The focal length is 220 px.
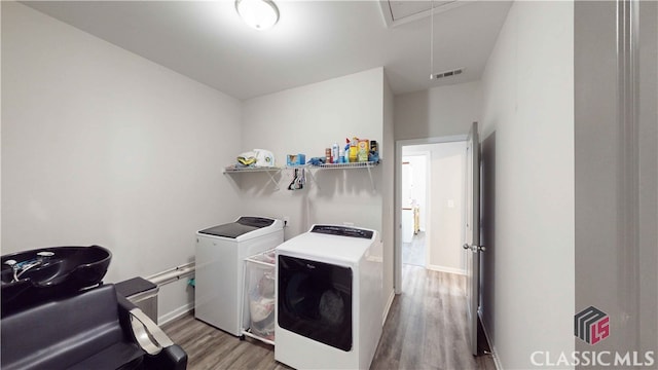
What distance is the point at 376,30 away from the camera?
1.67 meters

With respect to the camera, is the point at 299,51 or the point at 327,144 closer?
the point at 299,51

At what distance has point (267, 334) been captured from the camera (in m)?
1.97

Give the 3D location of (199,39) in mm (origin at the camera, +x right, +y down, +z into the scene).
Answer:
(-1073, -1210, 1802)

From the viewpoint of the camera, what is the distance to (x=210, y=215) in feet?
8.72

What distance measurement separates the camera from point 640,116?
36 centimetres

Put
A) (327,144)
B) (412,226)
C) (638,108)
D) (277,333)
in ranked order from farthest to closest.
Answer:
(412,226), (327,144), (277,333), (638,108)

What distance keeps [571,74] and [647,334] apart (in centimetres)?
88

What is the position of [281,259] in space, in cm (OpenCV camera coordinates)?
(-37, 58, 169)

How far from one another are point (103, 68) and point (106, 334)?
6.63ft

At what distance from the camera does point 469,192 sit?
6.77 ft

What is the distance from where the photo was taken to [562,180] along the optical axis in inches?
35.0

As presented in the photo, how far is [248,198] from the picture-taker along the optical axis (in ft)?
9.91

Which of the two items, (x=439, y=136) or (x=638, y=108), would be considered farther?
(x=439, y=136)

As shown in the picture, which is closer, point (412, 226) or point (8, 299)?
point (8, 299)

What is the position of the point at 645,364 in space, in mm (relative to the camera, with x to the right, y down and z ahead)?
(514, 292, 352)

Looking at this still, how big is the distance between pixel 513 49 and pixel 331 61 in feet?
4.59

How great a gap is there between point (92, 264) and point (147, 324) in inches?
15.7

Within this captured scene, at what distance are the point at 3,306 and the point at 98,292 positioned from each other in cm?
27

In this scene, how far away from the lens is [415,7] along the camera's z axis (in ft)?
4.70

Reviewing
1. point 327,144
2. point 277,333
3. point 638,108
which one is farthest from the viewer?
point 327,144

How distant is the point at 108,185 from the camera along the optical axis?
1844 millimetres

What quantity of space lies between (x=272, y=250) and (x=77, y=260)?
1.41m
